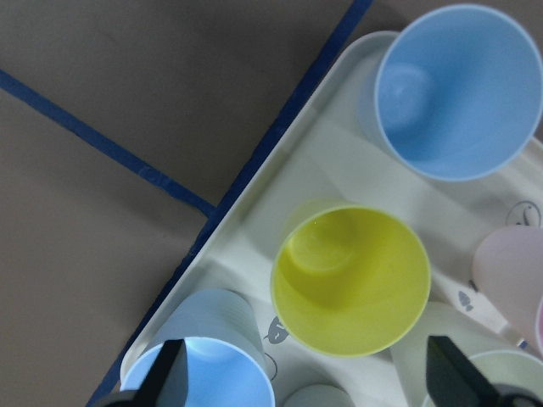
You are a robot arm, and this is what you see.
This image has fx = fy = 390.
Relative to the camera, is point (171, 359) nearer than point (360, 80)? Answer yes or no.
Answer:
yes
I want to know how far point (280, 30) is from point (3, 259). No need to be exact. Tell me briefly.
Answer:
Looks like 237 millimeters.
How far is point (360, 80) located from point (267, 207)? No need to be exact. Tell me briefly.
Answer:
100 millimeters
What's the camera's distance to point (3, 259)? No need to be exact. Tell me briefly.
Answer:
264 millimeters from the camera.
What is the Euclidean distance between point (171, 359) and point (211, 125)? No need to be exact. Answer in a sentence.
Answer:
It comes to 162 millimeters.
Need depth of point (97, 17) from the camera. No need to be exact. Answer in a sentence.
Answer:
That's 240 millimeters.
